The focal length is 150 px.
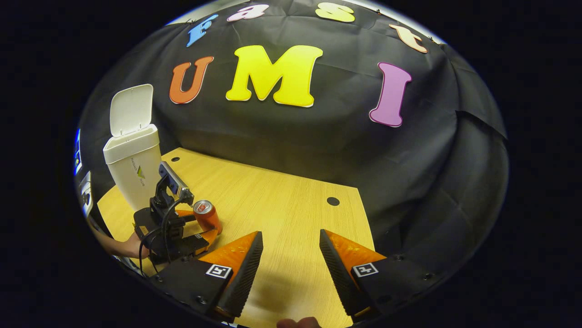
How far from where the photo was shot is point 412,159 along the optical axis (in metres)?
0.49

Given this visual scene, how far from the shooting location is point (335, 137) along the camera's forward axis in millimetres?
524

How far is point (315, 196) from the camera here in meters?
0.58

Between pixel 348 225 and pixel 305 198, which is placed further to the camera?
pixel 305 198

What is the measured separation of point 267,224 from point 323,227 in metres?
0.18

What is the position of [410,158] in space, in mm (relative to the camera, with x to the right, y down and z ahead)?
(538, -52, 494)

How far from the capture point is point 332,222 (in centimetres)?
46.2

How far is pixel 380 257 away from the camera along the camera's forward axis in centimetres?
7.6

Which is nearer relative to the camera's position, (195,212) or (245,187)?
(195,212)

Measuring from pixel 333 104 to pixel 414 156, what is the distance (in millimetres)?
457

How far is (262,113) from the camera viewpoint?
0.52 meters

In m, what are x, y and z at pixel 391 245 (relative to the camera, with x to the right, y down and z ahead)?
(0.579, 0.503, 0.575)

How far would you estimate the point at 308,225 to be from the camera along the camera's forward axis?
43.4 centimetres

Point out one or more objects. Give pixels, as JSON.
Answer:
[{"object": "white garbage bin", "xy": [134, 168]}]

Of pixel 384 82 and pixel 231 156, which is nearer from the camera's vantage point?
pixel 384 82

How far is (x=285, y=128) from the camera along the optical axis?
53.8 cm

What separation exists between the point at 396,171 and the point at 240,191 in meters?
0.69

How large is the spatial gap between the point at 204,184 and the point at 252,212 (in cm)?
25.3
